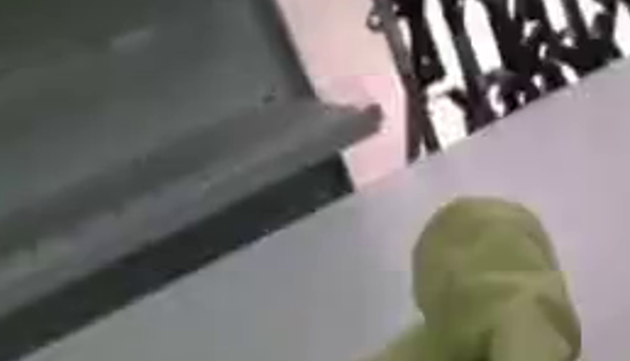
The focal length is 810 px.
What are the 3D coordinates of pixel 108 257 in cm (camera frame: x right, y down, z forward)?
(-24.6, 9.5, 105.8)

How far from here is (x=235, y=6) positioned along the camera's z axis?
1.427 m

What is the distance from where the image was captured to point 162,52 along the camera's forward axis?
1396mm

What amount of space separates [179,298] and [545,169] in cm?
24.3

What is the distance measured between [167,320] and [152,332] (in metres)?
0.011

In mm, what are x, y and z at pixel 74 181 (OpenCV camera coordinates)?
(-371, 2, 1372)

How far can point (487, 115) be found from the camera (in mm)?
1278

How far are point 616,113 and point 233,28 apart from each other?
0.983 m

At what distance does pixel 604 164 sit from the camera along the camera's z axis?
17.99 inches

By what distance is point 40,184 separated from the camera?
1.358 m

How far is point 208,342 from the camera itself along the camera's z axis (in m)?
0.446

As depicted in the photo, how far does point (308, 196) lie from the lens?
1471mm

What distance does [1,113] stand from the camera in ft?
4.366

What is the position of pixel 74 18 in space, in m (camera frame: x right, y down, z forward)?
(-0.365, -0.253, 1.348)

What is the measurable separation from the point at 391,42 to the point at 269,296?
63.5 centimetres

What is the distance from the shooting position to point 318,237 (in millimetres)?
532

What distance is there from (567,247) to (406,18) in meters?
1.089
